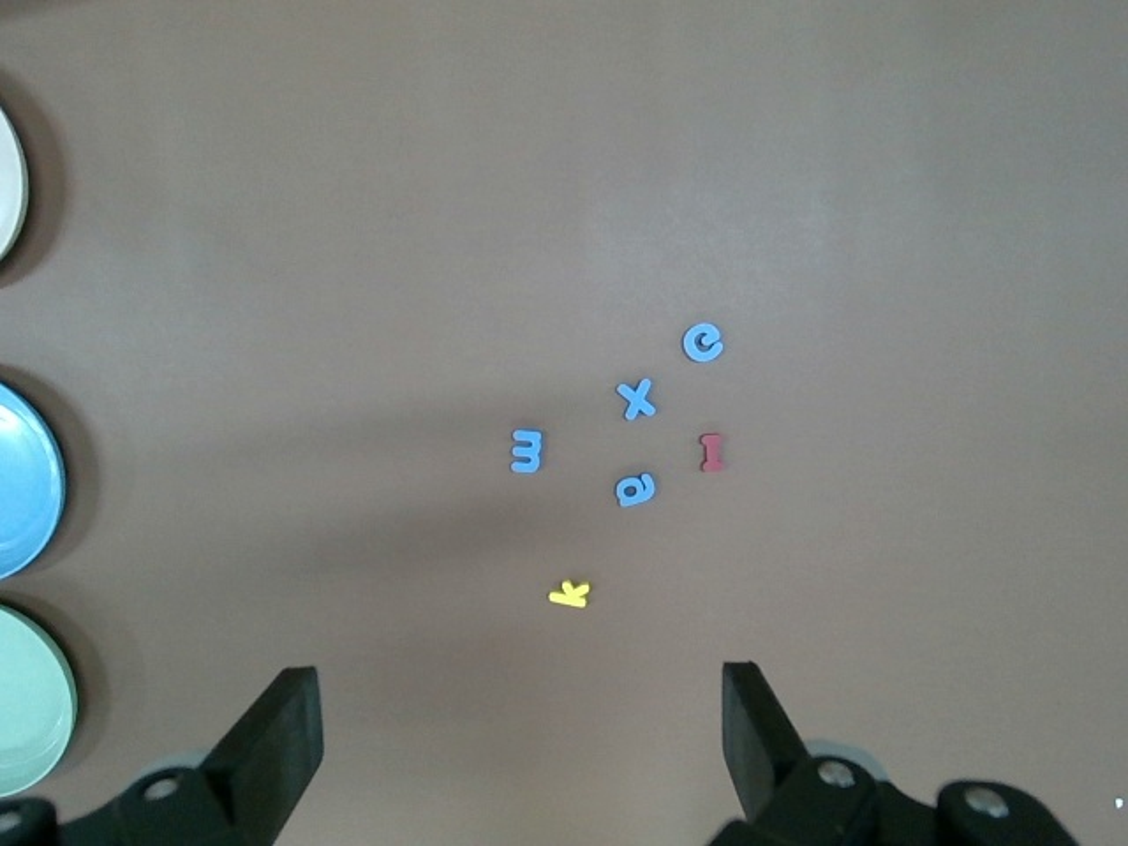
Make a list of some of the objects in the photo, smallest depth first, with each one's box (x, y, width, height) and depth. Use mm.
1. blue letter: [682, 323, 42, 40], 571 mm
2. blue letter: [617, 379, 39, 42], 580 mm
3. blue letter: [615, 472, 41, 36], 592 mm
4. blue letter: [511, 430, 32, 44], 592 mm
5. blue plate: [0, 384, 65, 196], 609 mm

